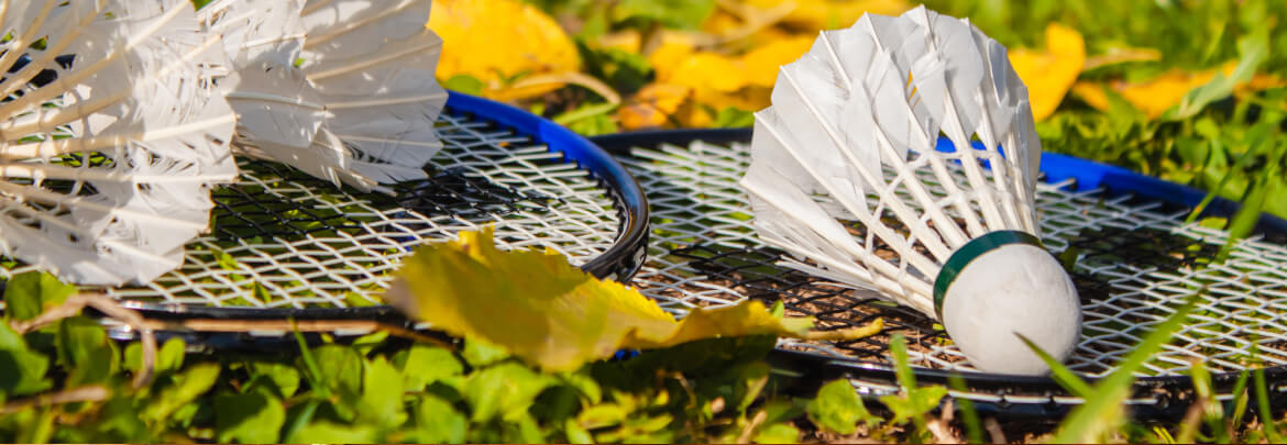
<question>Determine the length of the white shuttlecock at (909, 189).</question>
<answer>8.4 cm.</answer>
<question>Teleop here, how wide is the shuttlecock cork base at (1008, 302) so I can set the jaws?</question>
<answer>2.5 cm.</answer>
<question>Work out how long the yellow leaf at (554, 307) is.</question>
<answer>8.4 cm.</answer>
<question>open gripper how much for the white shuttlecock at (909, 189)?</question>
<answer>5.9 cm.</answer>
